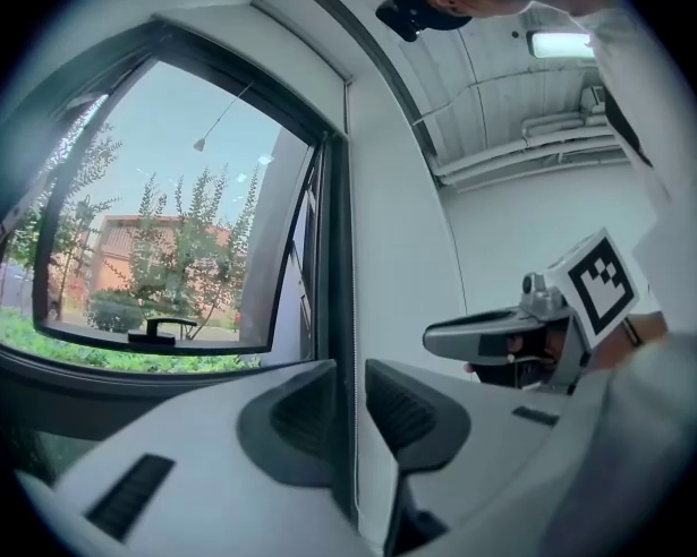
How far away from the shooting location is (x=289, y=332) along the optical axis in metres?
0.476

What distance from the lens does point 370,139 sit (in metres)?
0.481

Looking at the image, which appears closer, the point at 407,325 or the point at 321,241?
the point at 407,325

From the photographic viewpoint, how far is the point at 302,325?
1.442 ft

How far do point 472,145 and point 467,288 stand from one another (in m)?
1.558

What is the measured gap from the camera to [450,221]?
164.5cm

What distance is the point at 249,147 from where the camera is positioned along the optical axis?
39.5cm

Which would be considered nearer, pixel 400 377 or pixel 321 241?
pixel 400 377

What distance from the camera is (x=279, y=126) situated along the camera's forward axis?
0.449 metres

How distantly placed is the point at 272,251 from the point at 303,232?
11.2cm

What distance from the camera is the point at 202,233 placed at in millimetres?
342

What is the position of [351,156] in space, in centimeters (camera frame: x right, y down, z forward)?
(1.2, -42.5, 52.2)

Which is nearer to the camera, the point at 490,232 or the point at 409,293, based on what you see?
the point at 409,293

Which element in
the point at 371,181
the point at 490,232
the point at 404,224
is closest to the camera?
the point at 404,224

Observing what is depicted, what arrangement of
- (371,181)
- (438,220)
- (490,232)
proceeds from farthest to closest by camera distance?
(490,232) > (371,181) > (438,220)

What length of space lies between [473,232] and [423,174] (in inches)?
64.01

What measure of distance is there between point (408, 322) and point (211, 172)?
0.599 metres

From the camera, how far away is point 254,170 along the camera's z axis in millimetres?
420

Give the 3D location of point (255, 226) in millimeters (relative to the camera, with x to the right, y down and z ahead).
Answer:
(-268, -149, 447)

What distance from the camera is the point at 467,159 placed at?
4.176 feet

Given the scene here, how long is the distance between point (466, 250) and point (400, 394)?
1.892m

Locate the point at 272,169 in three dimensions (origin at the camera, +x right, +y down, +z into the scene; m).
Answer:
(-0.241, -0.348, 0.463)

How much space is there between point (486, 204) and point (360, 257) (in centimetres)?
194.7
